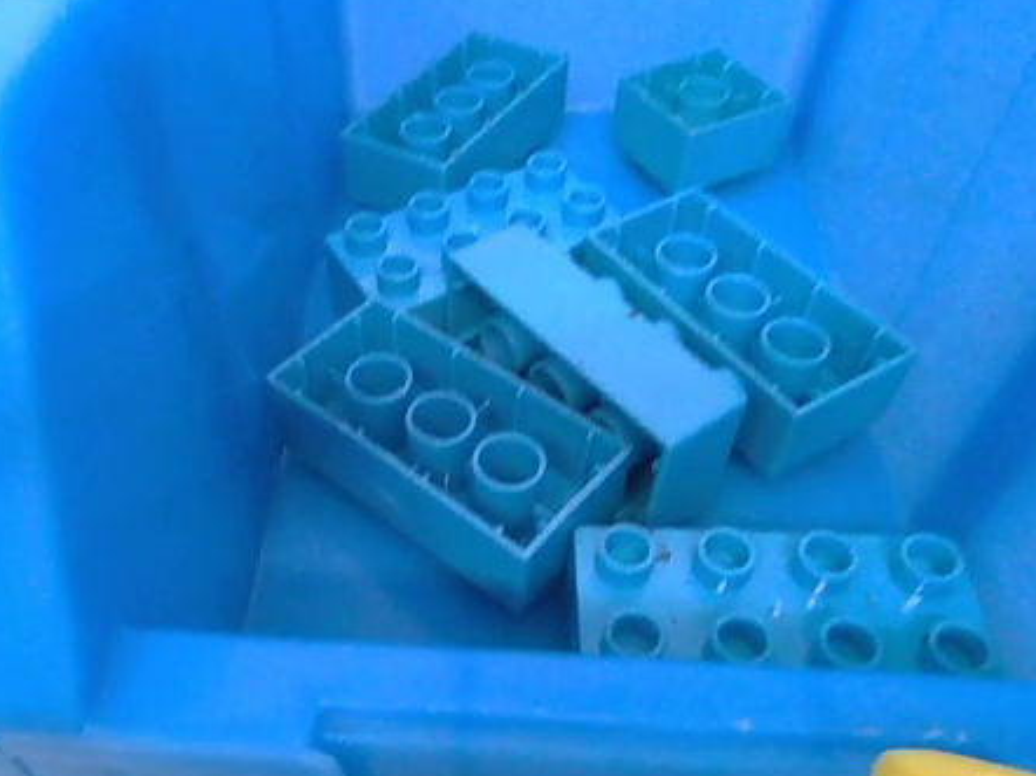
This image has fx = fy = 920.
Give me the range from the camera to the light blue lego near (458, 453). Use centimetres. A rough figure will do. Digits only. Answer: 17
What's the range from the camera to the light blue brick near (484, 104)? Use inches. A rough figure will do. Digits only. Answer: 10
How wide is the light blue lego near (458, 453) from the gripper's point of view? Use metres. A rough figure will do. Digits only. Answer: 0.04
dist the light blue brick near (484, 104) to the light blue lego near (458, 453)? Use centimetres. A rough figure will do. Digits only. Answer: 12
